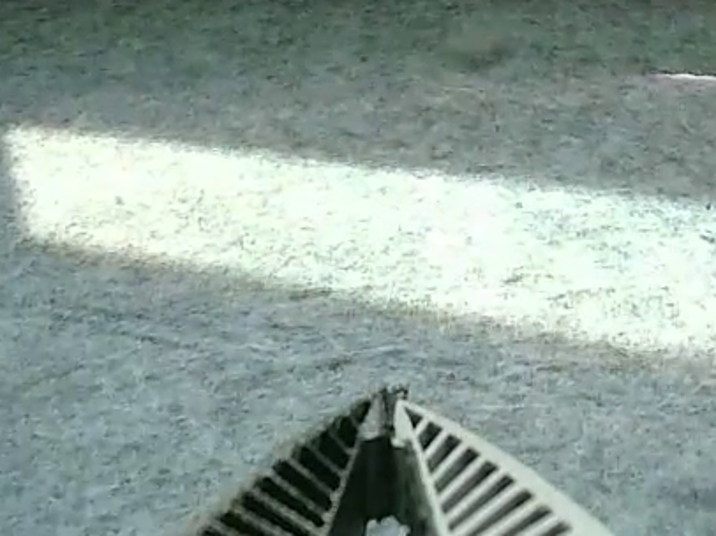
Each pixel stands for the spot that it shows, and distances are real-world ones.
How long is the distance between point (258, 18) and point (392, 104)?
0.080 m

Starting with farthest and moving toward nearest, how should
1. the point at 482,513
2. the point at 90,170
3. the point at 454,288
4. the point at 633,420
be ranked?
the point at 90,170, the point at 454,288, the point at 633,420, the point at 482,513

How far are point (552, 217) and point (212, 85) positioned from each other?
5.59 inches

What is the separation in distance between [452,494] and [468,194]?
172mm

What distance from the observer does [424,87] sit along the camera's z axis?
30.3 cm

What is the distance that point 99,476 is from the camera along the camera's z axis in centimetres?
21.1

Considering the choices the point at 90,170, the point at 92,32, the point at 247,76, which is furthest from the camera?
the point at 92,32

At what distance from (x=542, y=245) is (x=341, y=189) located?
0.071 meters

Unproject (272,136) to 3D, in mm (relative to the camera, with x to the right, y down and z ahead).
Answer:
(-30, -47, 292)

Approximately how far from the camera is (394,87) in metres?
0.304

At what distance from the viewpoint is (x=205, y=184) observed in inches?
10.96

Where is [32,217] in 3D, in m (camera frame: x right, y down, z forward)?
(-0.106, -0.016, 0.274)

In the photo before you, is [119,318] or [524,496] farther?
[119,318]

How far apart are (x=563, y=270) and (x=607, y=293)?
0.051ft

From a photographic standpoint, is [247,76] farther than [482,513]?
Yes

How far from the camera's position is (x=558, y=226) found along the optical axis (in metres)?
0.253

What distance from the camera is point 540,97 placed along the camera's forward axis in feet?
0.967

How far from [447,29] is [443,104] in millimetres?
48

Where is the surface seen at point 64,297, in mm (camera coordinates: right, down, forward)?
(-88, 9, 251)

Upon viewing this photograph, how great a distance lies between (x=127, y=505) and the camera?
205mm

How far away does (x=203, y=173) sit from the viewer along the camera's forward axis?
0.924 feet

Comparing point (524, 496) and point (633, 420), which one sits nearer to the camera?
point (524, 496)

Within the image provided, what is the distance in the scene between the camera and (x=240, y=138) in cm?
29.2
